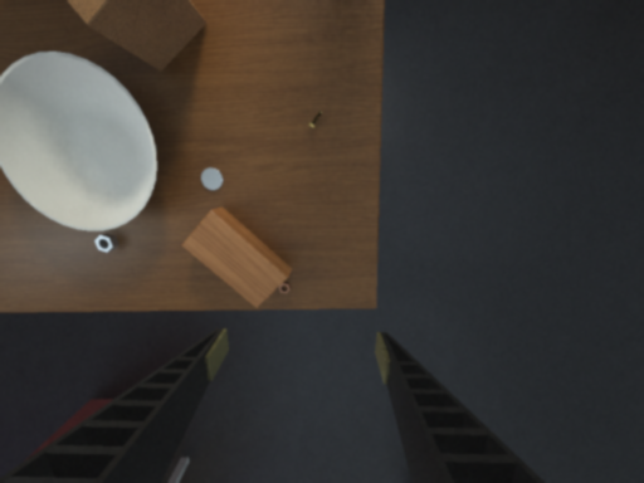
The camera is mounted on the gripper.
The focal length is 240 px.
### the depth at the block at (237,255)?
0.273 metres.

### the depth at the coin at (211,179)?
0.280 metres.

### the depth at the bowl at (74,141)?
0.273 metres.

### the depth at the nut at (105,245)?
0.304 metres.

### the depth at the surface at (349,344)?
1.279 metres.

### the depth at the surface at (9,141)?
0.250 metres.

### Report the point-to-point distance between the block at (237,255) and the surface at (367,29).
0.269 metres.

